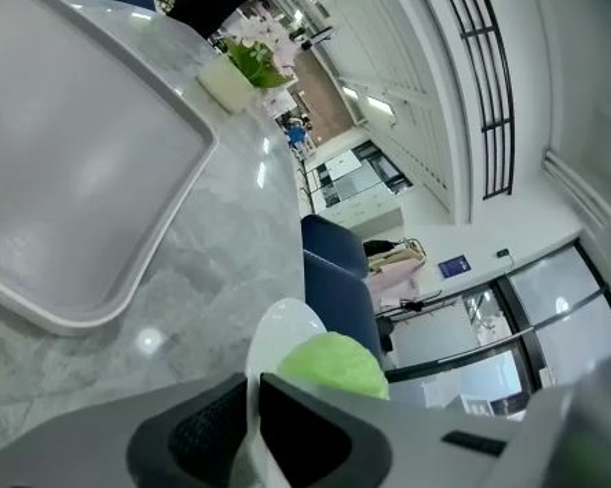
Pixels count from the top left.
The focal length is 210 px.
1. Depth to the point at (286,296), please. Use cm. Tell me briefly.
It's roughly 28.7 centimeters from the lens.
2. Depth to the point at (154,197), please. Use cm. Tell me briefly.
It's roughly 13.3 centimeters from the lens.
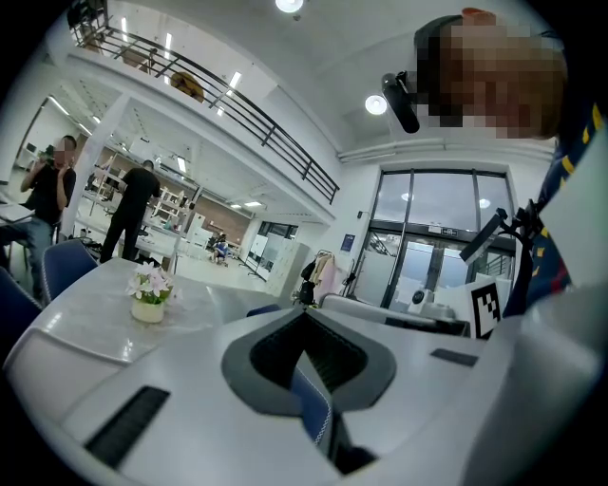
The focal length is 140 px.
3. Depth to the point at (225,133), please. Use cm. Tell me briefly.
It's roughly 191.9 centimeters from the lens.
4. Depth to the point at (364,291), please. Use cm. Tell me briefly.
It's roughly 291.0 centimeters from the lens.
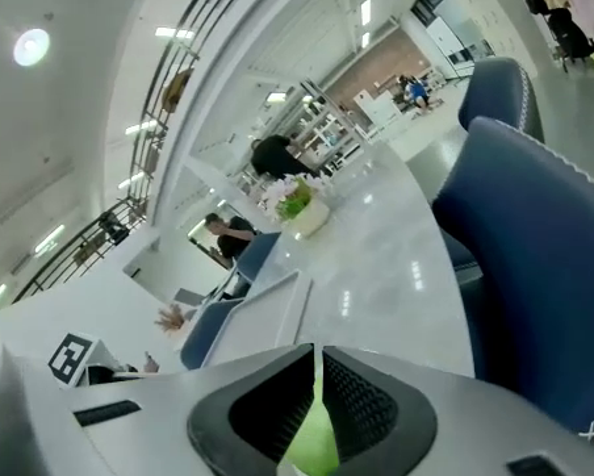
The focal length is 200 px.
5. Depth to the point at (164,125), please. Use cm. Tell me briefly.
It's roughly 305.6 centimeters from the lens.
6. Depth to the point at (160,188), please. Use cm. Tell me briefly.
It's roughly 357.7 centimeters from the lens.
